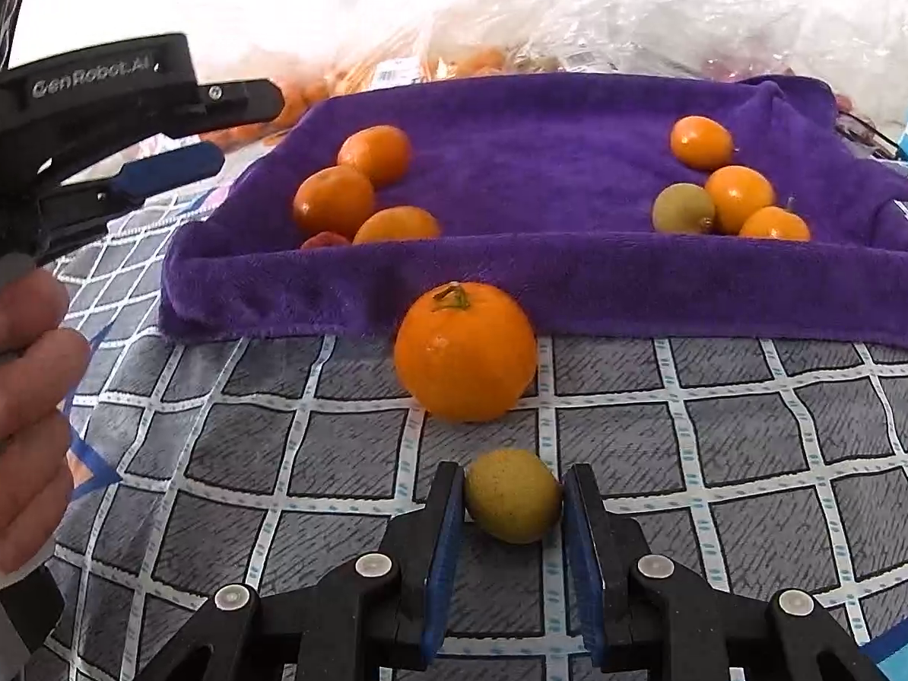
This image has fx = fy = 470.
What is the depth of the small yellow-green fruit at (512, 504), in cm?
11.8
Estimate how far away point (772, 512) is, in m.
0.116
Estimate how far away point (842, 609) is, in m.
0.092
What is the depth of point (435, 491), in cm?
10.2
